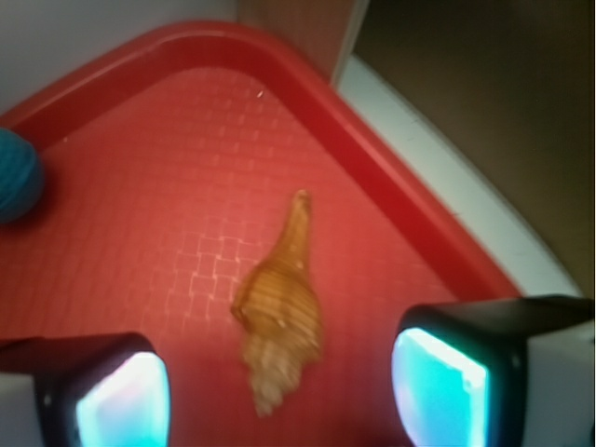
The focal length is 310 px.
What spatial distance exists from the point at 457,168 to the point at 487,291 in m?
0.066

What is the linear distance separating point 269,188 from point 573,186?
0.435 ft

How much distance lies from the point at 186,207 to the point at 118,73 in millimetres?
74

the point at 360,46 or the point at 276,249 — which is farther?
the point at 360,46

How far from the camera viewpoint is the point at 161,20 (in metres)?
0.145

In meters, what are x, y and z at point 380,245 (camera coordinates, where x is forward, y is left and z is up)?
(0.138, -0.044, -0.008)

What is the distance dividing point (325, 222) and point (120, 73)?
0.120m

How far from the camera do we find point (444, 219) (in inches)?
5.05

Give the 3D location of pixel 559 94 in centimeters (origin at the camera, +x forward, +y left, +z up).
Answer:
(10.4, -10.5, 5.1)

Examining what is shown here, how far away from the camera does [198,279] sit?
0.126 metres

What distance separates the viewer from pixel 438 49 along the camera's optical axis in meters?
0.133

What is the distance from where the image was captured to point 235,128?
0.148 metres

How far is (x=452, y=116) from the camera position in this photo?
0.488ft

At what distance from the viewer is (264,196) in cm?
14.0

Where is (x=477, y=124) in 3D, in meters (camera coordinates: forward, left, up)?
(0.141, -0.093, 0.049)

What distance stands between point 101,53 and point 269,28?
0.272ft

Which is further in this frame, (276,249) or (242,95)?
(242,95)

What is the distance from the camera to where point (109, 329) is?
0.118 meters

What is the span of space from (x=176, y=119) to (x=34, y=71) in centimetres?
6.5

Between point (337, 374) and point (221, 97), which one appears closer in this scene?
point (337, 374)

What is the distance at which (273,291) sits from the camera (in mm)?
107
